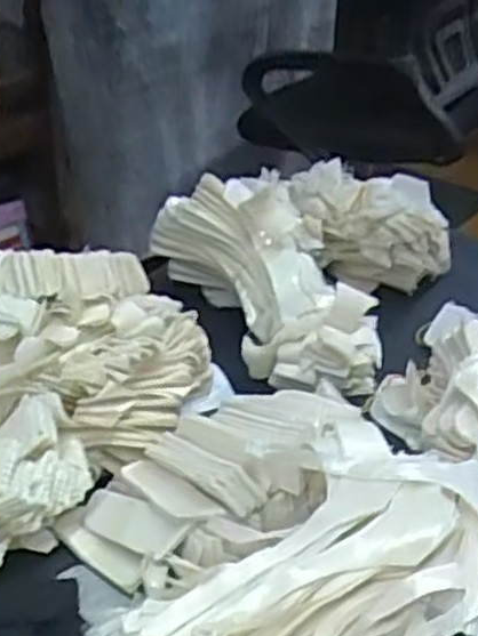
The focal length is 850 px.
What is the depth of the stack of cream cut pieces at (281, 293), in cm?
65.6
